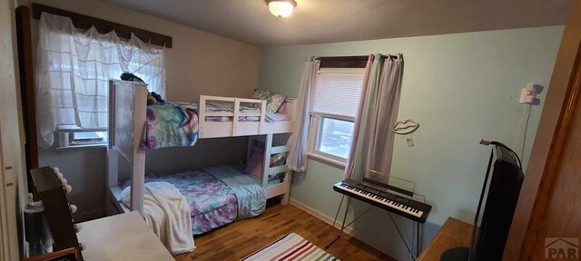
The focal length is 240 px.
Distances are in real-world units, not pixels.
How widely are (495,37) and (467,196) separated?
4.07 ft

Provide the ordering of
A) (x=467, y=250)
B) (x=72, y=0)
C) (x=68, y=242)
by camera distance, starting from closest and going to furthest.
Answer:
(x=68, y=242)
(x=467, y=250)
(x=72, y=0)

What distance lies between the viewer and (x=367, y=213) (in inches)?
98.2

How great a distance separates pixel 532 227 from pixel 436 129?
5.90 feet

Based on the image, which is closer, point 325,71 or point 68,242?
point 68,242

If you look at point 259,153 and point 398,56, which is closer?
point 398,56

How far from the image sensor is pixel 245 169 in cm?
323

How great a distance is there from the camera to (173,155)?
284 cm

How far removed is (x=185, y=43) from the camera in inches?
106

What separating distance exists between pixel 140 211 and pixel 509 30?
3092mm

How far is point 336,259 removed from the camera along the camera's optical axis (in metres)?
2.21

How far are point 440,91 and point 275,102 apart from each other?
5.67 ft

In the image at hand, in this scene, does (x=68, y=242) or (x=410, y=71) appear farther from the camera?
(x=410, y=71)

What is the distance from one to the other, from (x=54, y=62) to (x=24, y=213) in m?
1.86

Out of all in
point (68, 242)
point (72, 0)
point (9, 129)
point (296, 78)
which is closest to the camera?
point (9, 129)

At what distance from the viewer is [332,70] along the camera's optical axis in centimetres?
269

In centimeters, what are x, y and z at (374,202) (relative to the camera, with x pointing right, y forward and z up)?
(72, 203, -62)

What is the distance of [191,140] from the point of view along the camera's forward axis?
1957 mm

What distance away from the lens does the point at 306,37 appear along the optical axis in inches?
102

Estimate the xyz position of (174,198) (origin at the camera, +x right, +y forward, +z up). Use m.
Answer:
(-1.05, 2.13, -0.61)

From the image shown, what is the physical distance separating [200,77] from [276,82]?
997 mm

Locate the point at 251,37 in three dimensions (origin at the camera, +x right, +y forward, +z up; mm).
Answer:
(-475, 2896, 1146)

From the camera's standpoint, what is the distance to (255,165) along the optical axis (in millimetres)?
3143
